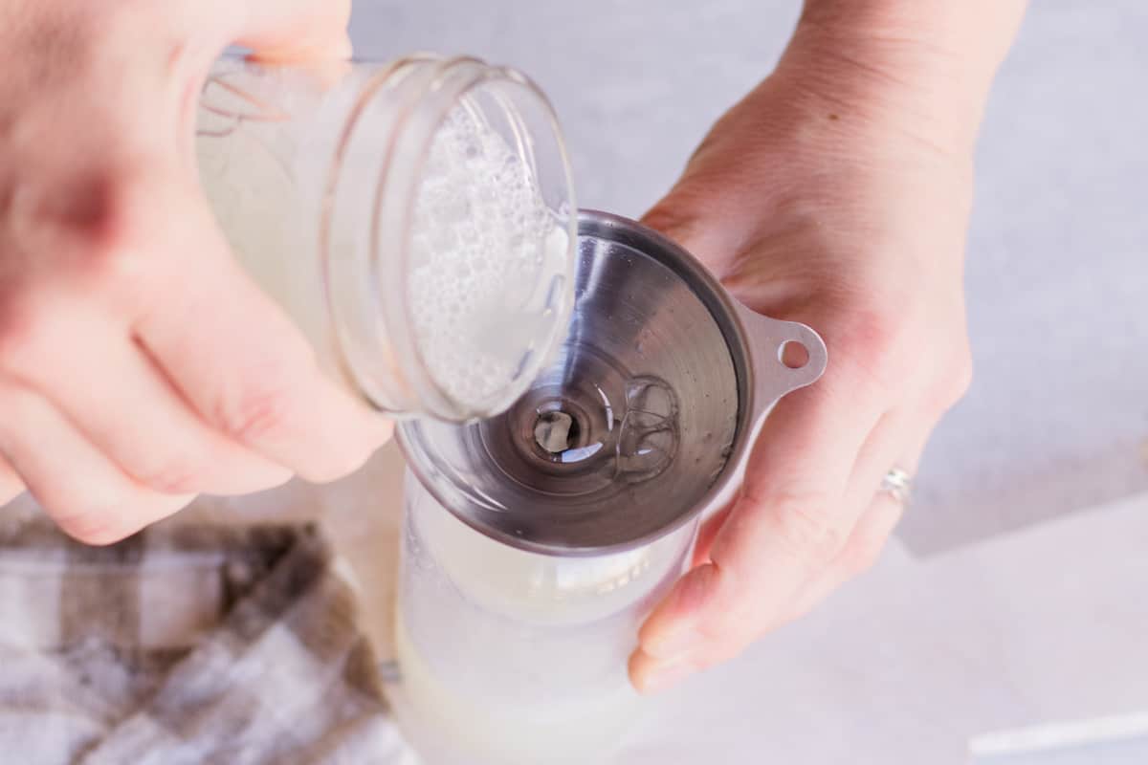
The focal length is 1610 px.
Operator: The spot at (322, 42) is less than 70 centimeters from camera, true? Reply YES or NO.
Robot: YES
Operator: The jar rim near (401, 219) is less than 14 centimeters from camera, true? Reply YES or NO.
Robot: NO
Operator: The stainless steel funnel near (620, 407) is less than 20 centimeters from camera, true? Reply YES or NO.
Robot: NO
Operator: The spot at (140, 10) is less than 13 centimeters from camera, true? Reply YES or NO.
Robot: NO
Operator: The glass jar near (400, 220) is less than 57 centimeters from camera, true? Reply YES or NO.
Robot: YES
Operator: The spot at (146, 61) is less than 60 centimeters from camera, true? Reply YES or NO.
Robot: YES
